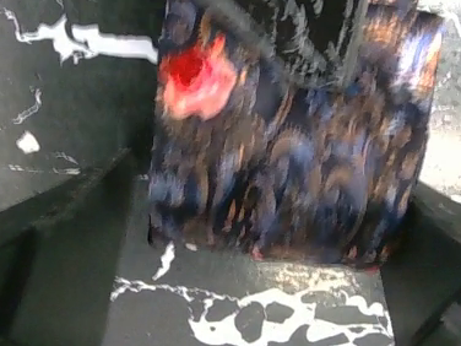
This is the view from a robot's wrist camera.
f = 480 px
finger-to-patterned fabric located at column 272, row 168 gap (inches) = 1.9
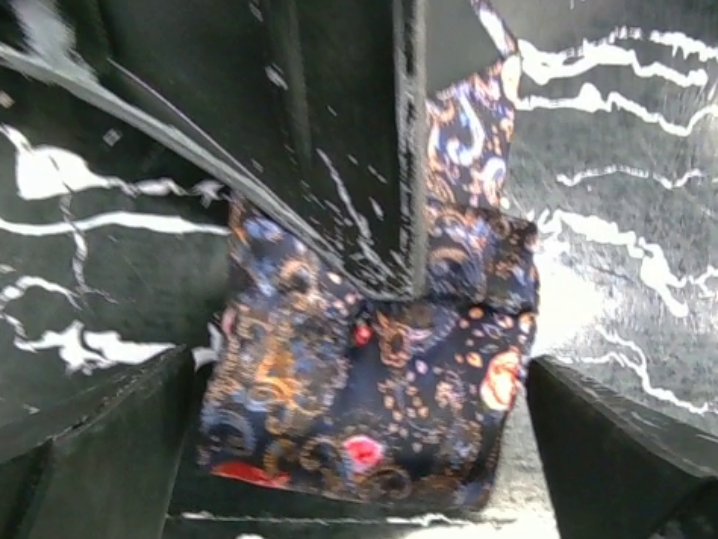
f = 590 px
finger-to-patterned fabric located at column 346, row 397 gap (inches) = 1.0
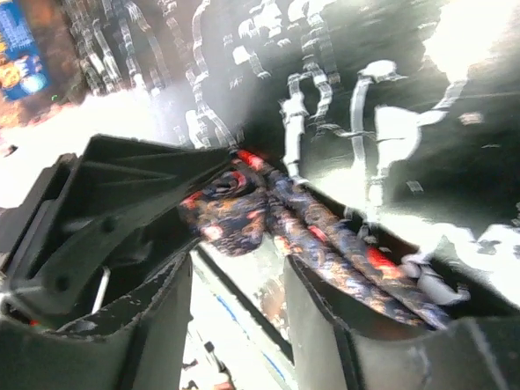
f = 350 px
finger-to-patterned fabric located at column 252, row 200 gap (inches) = 1.8
